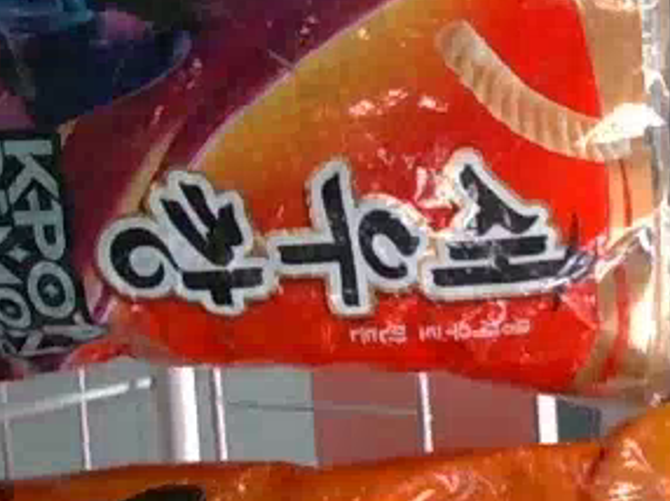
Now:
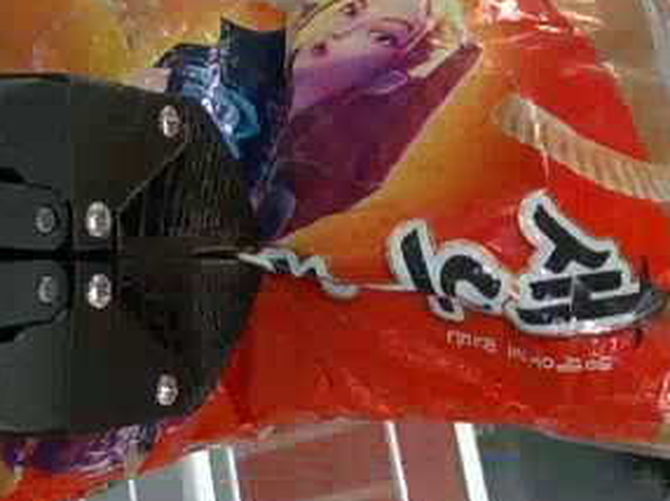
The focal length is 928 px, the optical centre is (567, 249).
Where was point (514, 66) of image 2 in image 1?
moved
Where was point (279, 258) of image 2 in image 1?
moved
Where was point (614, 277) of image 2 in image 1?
moved
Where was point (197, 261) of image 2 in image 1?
moved
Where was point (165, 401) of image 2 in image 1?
moved
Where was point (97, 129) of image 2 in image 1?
moved
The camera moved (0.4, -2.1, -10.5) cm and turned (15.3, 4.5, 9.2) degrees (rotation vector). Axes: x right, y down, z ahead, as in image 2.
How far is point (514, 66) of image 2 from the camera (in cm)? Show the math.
In image 1: it moved, so can't triangulate
Depth ~ 15.6 cm
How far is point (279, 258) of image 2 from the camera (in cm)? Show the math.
In image 1: it moved, so can't triangulate
Depth ~ 15.6 cm
